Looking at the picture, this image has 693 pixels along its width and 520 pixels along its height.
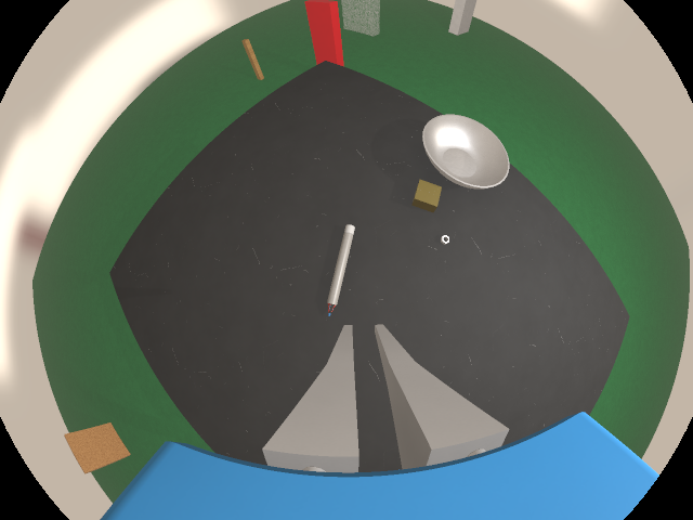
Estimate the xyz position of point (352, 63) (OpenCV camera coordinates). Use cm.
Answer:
(5.3, -176.3, 161.0)

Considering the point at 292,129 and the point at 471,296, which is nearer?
the point at 471,296

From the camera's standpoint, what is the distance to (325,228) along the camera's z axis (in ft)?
1.24

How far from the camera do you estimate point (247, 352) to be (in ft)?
1.11

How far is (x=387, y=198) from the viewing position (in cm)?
38.3

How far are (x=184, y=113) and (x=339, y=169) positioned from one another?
242.0 centimetres

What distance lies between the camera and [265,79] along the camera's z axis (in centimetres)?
163.6

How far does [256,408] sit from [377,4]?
10.022 ft

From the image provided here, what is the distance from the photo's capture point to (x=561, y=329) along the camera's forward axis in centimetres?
30.4

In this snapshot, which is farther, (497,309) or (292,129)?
(292,129)

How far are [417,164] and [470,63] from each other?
246.4 cm

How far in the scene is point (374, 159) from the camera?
0.40 m

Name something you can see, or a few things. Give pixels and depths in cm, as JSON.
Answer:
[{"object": "marker", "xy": [340, 268], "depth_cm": 34.6}, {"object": "block", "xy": [427, 196], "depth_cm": 35.4}, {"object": "bowl", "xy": [466, 152], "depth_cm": 39.4}]

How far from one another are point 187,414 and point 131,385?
1661 millimetres

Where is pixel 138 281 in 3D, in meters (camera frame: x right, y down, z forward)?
(-0.467, 0.047, 0.384)

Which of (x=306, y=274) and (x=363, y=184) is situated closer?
(x=306, y=274)

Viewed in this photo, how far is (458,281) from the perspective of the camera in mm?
343

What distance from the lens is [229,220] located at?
395 mm
